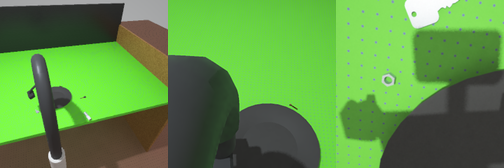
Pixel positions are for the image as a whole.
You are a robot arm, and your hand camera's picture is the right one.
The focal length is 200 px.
Where along the depth axis is the nut seen at (386, 81), counting from the camera?
A: 26 centimeters B: 40 centimeters C: 11 centimeters D: 17 centimeters
Answer: D
What depth does the camera see the key seen at (425, 10) at?
A: 8 centimeters B: 14 centimeters C: 25 centimeters D: 44 centimeters
Answer: B
Which one is farther, camera-wise: pixel (339, 121) or pixel (373, 31)?
A: pixel (373, 31) B: pixel (339, 121)
Answer: B
